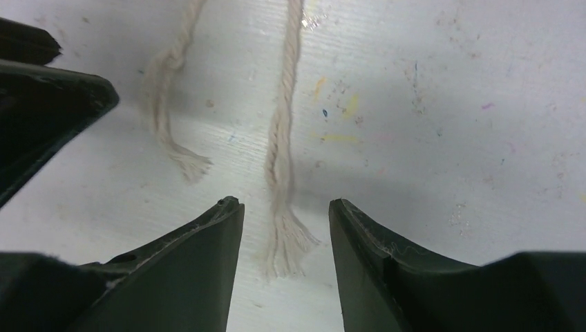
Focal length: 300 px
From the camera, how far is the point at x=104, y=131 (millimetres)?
206 millimetres
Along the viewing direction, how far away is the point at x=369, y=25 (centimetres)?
15.8 centimetres
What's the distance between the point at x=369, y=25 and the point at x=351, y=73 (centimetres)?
2.6 centimetres
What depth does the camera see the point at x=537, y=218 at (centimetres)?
16.9 centimetres
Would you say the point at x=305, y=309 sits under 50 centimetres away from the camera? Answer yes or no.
yes
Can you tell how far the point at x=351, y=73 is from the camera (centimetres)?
16.7 centimetres
